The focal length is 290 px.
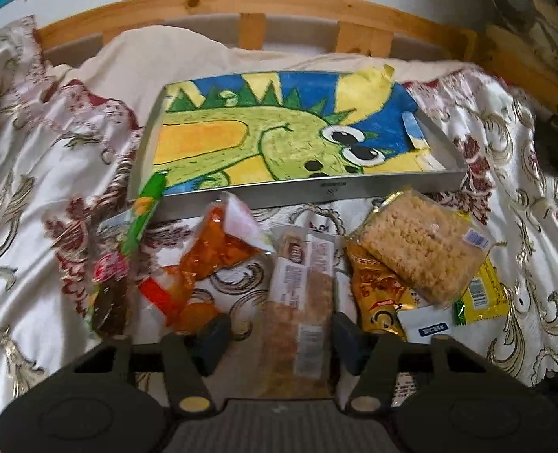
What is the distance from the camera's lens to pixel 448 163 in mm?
304

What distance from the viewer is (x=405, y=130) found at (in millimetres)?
360

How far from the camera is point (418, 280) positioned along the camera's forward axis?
0.194 meters

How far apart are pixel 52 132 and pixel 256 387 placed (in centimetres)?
35.8

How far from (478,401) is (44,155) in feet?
1.267

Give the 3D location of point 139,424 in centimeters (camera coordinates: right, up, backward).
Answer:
(-2.9, -4.0, -4.5)

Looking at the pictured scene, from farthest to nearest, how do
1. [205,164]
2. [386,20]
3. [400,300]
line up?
1. [386,20]
2. [205,164]
3. [400,300]

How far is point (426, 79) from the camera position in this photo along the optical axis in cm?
44.4

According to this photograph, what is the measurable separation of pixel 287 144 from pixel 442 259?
217mm

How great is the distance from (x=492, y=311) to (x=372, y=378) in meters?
0.188

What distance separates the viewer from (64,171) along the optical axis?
0.793ft

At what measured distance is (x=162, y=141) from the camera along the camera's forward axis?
339 mm

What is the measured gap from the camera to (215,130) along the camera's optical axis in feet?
1.158

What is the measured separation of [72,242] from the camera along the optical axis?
18.8cm

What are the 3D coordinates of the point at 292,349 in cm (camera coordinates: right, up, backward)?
(0.7, -6.4, -14.2)

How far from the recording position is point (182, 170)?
0.305 meters

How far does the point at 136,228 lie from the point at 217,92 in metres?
0.283

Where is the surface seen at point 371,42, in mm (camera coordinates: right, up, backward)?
(187, 382, -488)

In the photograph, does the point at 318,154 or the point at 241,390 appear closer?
the point at 241,390

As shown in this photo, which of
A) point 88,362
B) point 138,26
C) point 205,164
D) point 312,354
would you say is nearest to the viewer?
point 88,362

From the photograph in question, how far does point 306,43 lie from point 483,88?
13.61 inches

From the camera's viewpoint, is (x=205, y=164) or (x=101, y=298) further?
(x=205, y=164)

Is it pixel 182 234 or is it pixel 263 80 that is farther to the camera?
pixel 263 80
